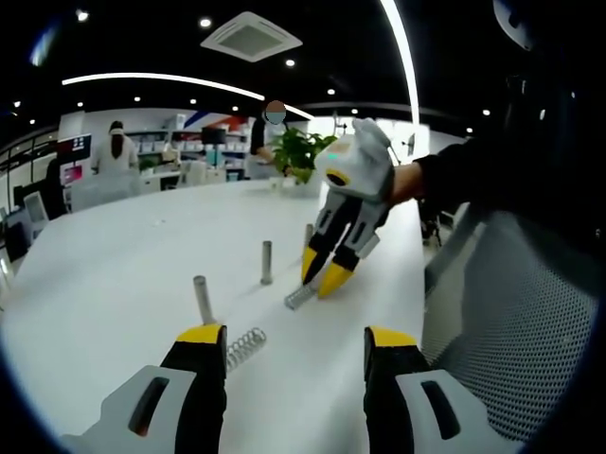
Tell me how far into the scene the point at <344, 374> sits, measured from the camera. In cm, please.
13.6 cm
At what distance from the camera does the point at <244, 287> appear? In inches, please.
9.7 in
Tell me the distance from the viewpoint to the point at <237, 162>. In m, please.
4.870 m
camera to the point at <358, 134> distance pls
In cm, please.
17.5 cm
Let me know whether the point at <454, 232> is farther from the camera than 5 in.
yes
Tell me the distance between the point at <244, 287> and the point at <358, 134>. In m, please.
0.222 m
